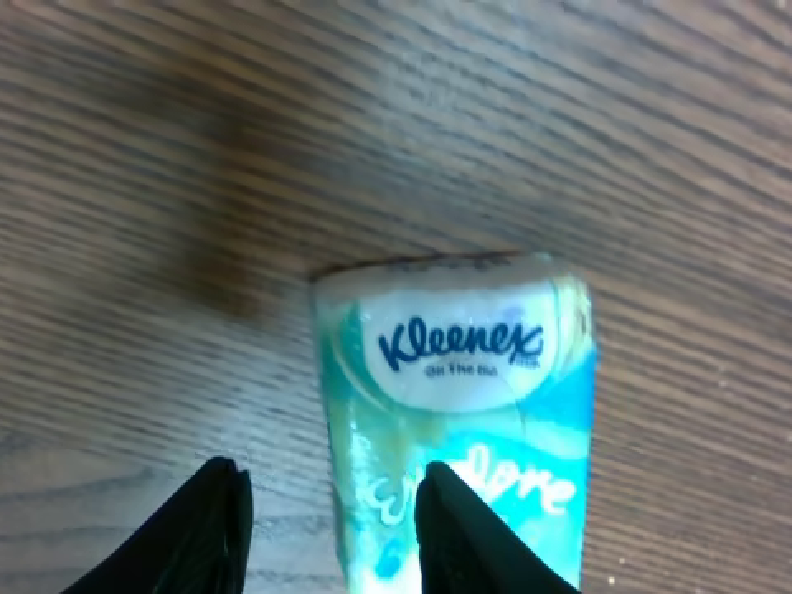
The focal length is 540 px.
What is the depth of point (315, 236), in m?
0.12
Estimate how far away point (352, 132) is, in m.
0.11
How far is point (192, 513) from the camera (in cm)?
7.2
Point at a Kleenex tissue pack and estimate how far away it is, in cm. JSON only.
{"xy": [461, 388], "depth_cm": 10.3}
